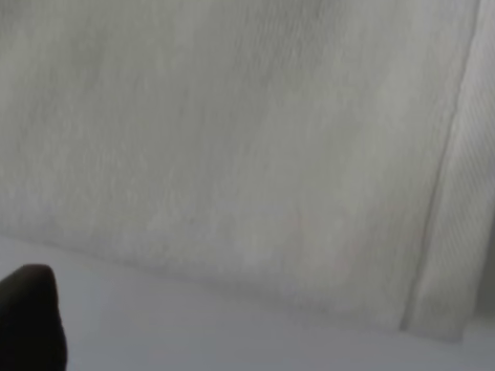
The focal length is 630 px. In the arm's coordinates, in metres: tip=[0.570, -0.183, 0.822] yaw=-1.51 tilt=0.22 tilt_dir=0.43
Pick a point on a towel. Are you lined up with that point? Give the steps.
Towel: pixel (210, 77)
Spot straight below the gripper: (317, 163)
Offset right in the picture ≈ -0.036 m
Offset up in the picture ≈ 0.029 m
Picture right, in the arm's axes = (cos(yaw), sin(yaw)) = (cos(-1.51), sin(-1.51)) = (0.061, -0.998)
Picture up, in the arm's axes = (-sin(yaw), cos(yaw)) = (0.998, 0.061)
Move = offset right × picture right + offset up × picture up = -0.036 × (0.061, -0.998) + 0.029 × (0.998, 0.061) = (0.027, 0.038) m
New position = tip + move = (0.570, -0.183) + (0.027, 0.038) = (0.597, -0.145) m
Distance to move = √(0.027² + 0.038²) = 0.047 m
Lined up (within 0.02 m)? 0.047 ≥ 0.02, so no
